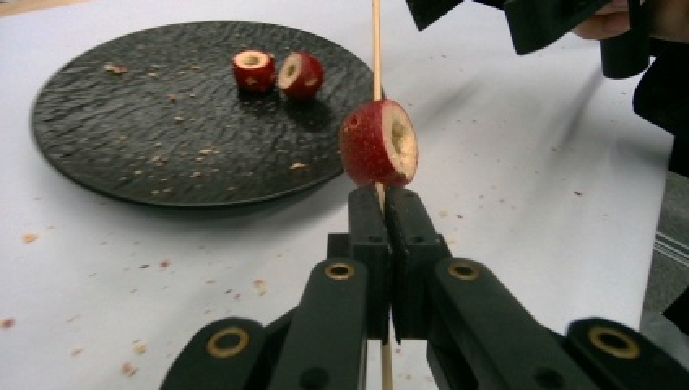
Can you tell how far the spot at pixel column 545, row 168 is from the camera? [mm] 242 millimetres
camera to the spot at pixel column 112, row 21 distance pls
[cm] 32.1 centimetres
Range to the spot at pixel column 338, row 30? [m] 0.364 metres
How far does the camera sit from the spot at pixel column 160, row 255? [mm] 165 millimetres
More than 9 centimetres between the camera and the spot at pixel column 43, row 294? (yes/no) yes
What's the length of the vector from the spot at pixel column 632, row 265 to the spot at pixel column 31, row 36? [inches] 18.0 inches
